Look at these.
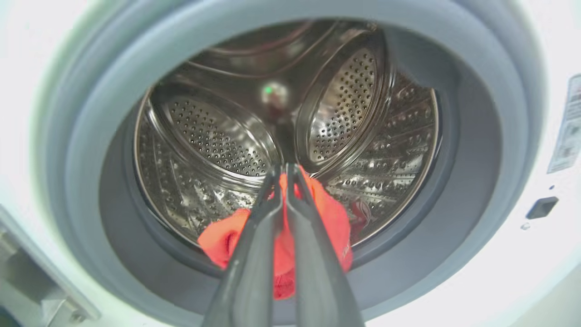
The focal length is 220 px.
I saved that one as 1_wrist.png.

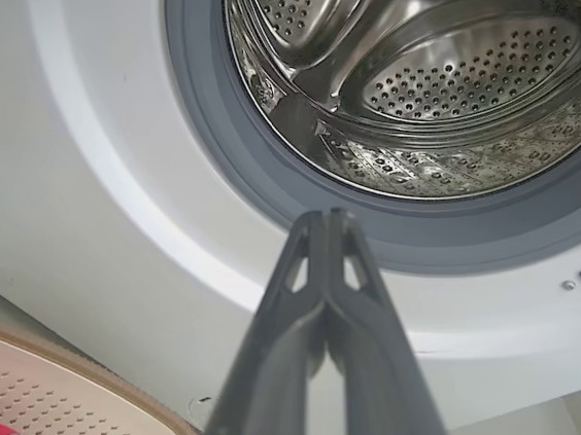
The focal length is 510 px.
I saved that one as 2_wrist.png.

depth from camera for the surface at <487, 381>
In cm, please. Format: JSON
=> {"estimate_cm": 42.8}
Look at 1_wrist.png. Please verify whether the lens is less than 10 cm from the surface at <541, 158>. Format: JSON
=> {"estimate": false}
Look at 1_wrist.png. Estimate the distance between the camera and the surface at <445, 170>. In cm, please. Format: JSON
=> {"estimate_cm": 24.3}
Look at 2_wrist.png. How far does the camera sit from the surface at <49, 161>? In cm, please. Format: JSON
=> {"estimate_cm": 39.0}
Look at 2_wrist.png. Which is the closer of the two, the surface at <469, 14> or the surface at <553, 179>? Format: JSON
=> {"estimate": "surface at <553, 179>"}
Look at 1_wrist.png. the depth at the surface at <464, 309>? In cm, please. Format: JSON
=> {"estimate_cm": 26.3}
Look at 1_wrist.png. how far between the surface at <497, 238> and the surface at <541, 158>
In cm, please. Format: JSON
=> {"estimate_cm": 8.8}
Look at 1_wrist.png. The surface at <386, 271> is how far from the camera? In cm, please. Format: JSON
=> {"estimate_cm": 27.8}
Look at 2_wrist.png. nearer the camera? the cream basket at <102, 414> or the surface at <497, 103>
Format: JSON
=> {"estimate": "cream basket at <102, 414>"}
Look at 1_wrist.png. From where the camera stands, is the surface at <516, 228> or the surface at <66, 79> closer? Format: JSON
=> {"estimate": "surface at <66, 79>"}
